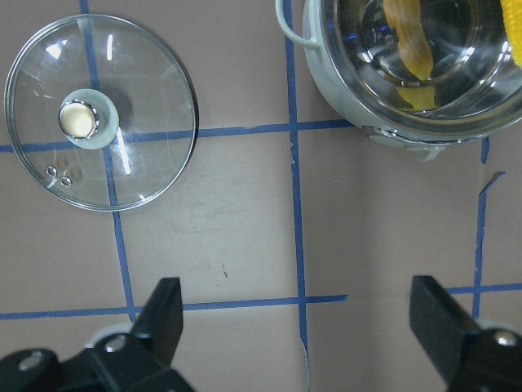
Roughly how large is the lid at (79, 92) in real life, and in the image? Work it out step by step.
Real span ~ 23.7 cm
Endpoints: (28, 41), (171, 184)
Span in pixels = sqrt((171 - 28)**2 + (184 - 41)**2) = 202 px
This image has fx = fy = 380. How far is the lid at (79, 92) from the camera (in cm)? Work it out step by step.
Depth = focal length * real span / span in pixels = 380 * 23.7 / 202 = 44.6 cm
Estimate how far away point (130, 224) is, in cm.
50.5
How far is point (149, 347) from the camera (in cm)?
10.9
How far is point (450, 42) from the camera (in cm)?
42.0
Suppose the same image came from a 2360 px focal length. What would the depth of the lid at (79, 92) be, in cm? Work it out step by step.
Depth = focal length * real span / span in pixels = 2360 * 23.7 / 202 = 276.9 cm
